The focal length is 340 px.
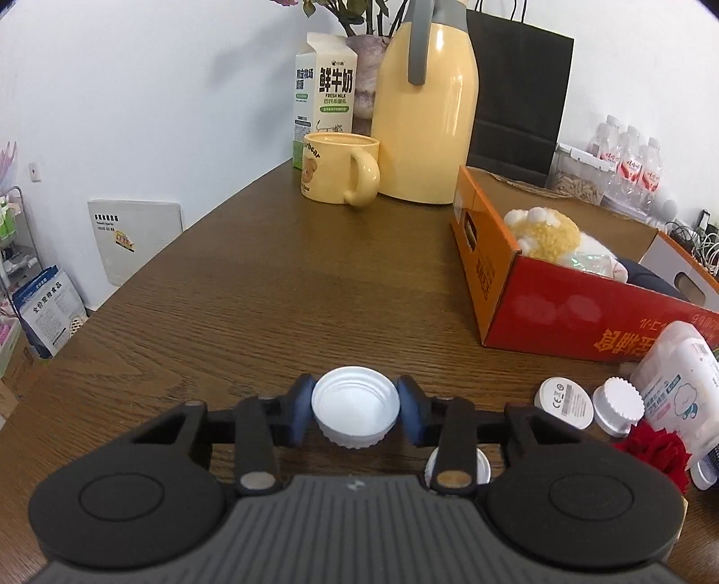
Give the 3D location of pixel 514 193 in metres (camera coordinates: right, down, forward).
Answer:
(0.191, -0.130, 0.361)

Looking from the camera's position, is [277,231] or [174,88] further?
[174,88]

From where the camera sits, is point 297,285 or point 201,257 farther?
point 201,257

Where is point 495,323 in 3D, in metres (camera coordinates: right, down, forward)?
(0.088, 0.014, 0.201)

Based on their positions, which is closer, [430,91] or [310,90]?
[430,91]

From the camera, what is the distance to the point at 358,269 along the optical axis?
28.3 cm

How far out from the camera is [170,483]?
5.3 cm

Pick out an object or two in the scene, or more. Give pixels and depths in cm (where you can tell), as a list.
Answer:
- bottle cap (354,406): 13.1 cm
- black paper bag (516,99): 44.1 cm
- yellow mug (337,168): 37.2 cm
- milk carton (324,99): 43.8 cm
- red fabric rose (658,454)
- white ribbed lid (619,406): 15.4 cm

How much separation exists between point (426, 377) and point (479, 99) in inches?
19.50

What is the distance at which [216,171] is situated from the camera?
0.725 meters

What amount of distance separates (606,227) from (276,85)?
2.187ft

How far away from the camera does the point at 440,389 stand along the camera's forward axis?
0.601 ft

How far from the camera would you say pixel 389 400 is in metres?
0.133

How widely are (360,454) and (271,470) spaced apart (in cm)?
9.3

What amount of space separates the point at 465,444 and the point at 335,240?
0.269 m

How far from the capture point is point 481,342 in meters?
0.217

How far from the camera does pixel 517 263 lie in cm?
17.4

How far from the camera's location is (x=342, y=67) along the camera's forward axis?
42.0cm
